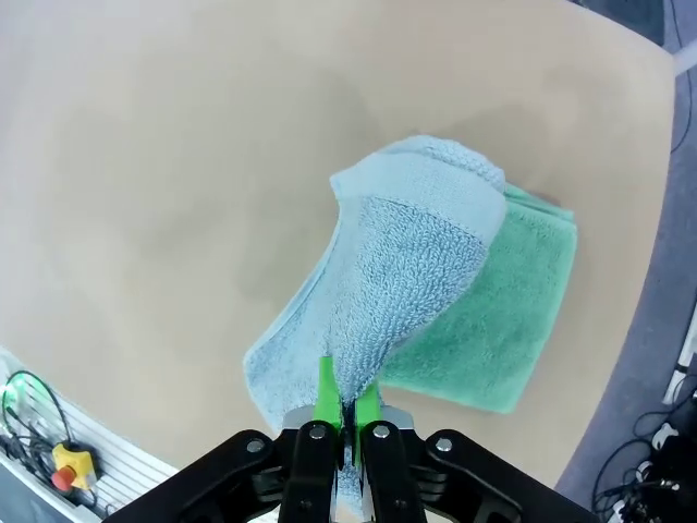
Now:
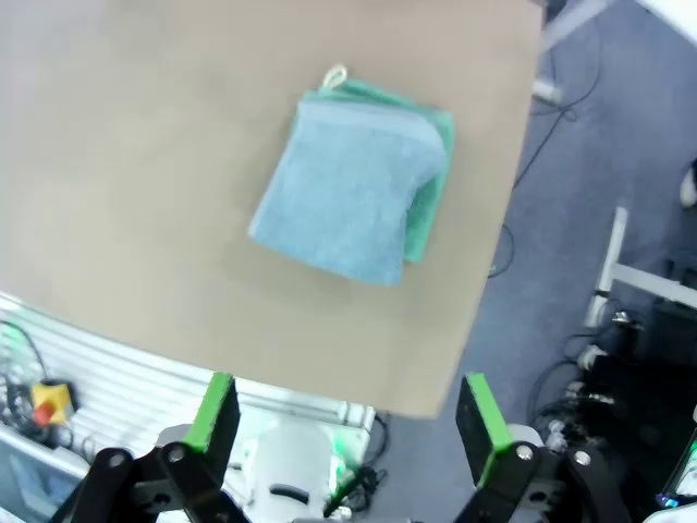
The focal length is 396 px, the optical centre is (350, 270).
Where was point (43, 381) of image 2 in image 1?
[65, 443]
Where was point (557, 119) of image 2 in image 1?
hidden
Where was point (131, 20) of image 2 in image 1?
[148, 57]
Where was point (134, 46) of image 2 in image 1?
[150, 91]
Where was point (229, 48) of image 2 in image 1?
[267, 99]
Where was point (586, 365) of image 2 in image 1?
[656, 445]
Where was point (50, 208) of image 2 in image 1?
[59, 282]
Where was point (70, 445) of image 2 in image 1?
[93, 505]
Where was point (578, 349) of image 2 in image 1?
[652, 427]
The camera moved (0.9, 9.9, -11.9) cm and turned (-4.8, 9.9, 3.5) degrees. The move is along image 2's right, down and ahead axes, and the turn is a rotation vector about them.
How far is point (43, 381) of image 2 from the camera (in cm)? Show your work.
In image 1: (65, 443)
Lens distortion: too large to triangulate
Depth by eye ≈ 64.4 cm
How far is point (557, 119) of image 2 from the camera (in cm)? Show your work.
In image 1: hidden, so can't triangulate
Depth by eye ≈ 126.5 cm
